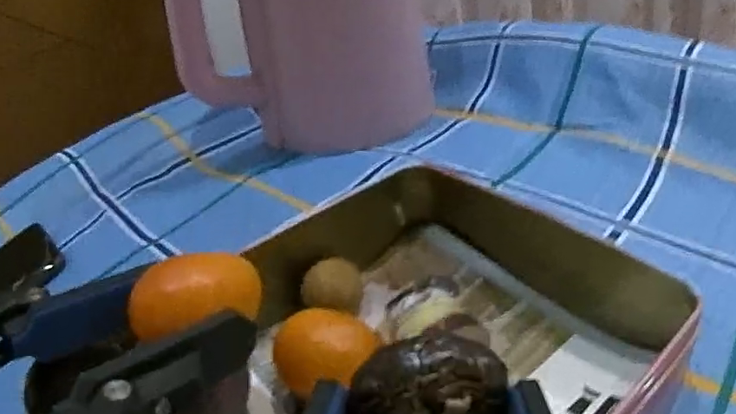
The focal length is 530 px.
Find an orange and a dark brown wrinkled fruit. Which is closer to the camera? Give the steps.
Orange: at (187, 289), depth ≈ 14.0 cm
Dark brown wrinkled fruit: at (428, 395), depth ≈ 11.1 cm
Compare the depths: 11.1 < 14.0
Closer to the camera: dark brown wrinkled fruit
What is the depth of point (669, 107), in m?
0.32
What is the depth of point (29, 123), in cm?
79.3
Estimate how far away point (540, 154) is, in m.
0.33
